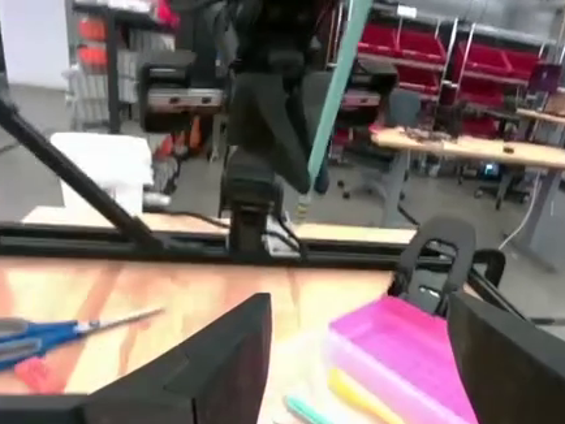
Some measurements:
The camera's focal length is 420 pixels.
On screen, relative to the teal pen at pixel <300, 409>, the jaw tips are higher.
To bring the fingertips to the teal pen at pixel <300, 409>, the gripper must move 2.8 cm left, 23.4 cm down and 21.5 cm forward.
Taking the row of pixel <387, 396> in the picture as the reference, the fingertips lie above it.
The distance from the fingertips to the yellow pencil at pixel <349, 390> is 33.5 cm.
